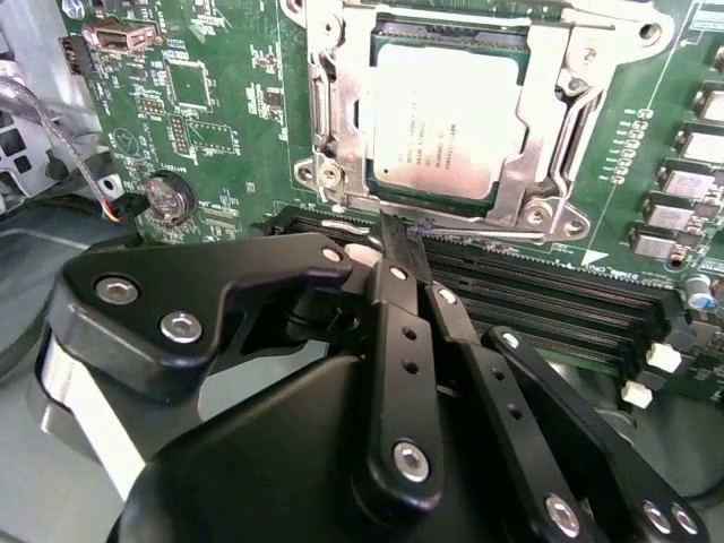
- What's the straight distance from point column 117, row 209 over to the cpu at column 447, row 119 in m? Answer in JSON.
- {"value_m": 0.149}
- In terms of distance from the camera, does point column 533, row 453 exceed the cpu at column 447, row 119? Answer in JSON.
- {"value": false}
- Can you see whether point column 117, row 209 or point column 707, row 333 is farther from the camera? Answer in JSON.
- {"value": "point column 117, row 209"}
